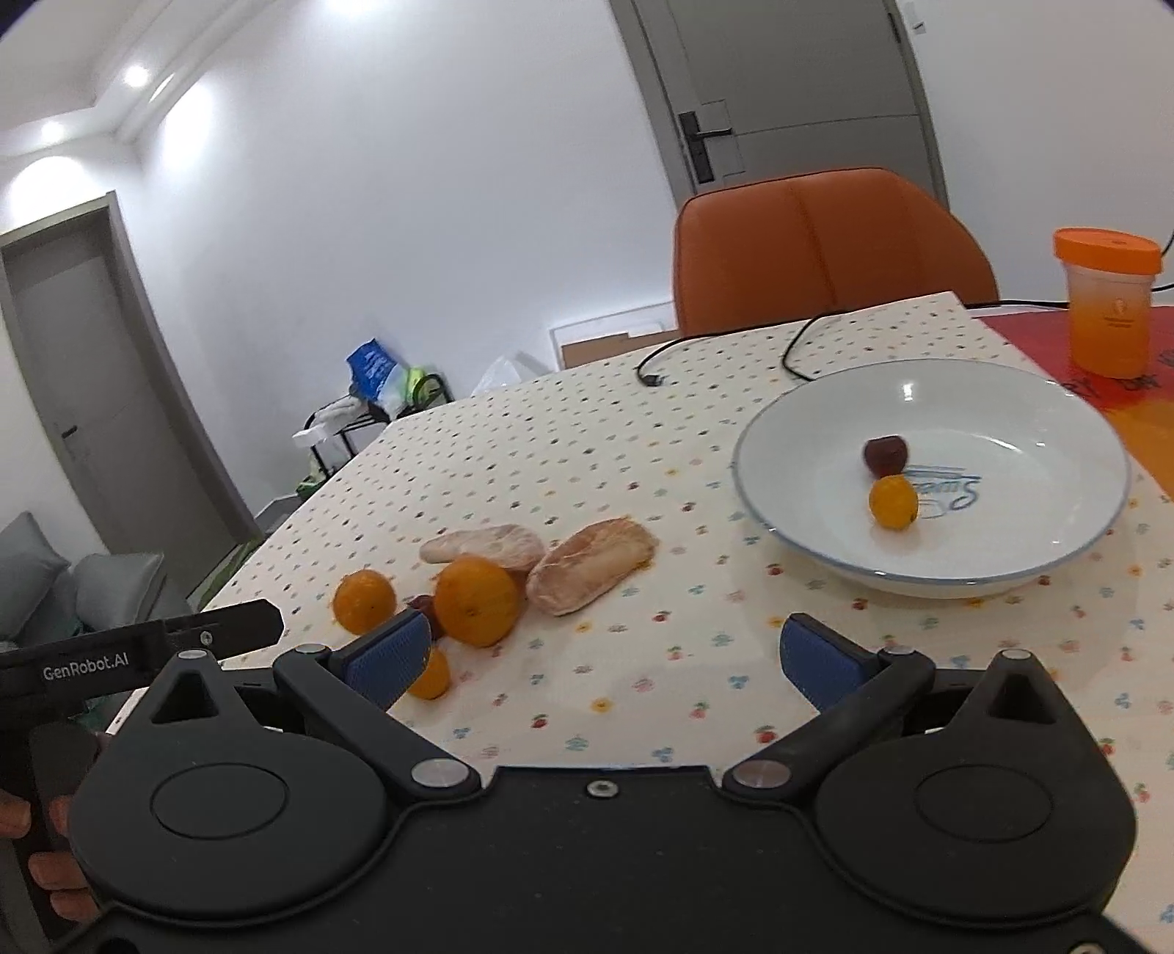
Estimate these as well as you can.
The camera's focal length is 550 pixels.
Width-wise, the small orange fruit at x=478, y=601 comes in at 4.3cm.
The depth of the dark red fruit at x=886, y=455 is 26.2cm.
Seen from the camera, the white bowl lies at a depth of 23.2cm.
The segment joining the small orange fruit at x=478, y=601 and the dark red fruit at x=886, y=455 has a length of 21.9cm.
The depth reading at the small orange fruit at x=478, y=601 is 24.6cm.
